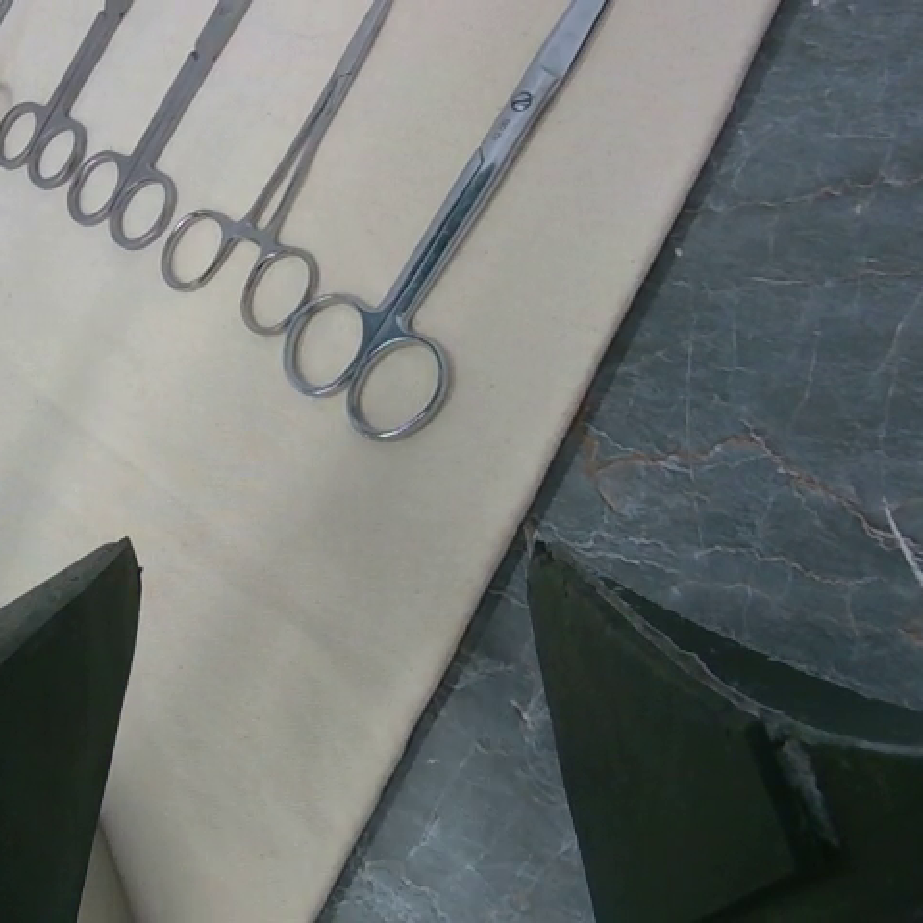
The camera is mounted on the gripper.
- the scissors at (x=472, y=193) lateral side vs the fingertips: right
- end effector approach offset of the scissors at (x=472, y=193): 12.4 centimeters
